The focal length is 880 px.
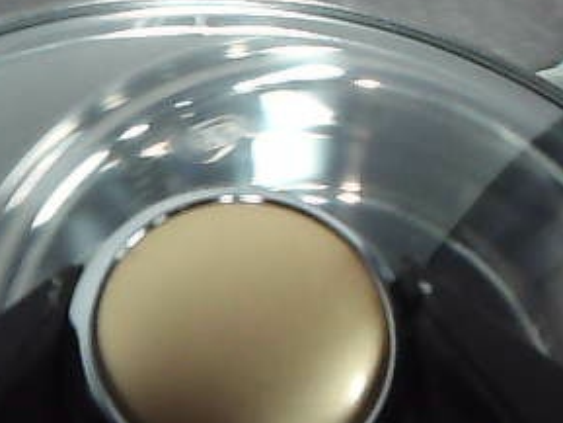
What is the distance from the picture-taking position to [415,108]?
182 mm

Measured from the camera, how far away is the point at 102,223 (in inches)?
6.83

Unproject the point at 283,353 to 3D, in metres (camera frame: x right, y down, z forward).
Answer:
(0.000, 0.016, 0.104)

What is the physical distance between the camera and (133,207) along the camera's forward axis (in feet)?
0.575

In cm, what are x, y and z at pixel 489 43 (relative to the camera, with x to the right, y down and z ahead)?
(12.3, -9.9, 51.9)

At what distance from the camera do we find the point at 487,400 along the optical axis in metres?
0.094

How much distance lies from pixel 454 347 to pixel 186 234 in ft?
0.114

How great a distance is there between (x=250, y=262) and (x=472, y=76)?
91mm

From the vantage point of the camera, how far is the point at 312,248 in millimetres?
111

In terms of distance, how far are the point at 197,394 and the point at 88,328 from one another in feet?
0.051

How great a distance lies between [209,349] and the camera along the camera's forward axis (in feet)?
0.343

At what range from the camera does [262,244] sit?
0.363 ft

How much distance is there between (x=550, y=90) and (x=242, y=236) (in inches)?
3.85

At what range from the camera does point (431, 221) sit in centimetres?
18.4

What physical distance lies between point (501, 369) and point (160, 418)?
3.7 cm

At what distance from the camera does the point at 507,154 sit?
182 millimetres

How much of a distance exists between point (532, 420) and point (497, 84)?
106 millimetres

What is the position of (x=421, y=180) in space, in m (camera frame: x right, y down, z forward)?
(0.029, -0.007, 0.184)
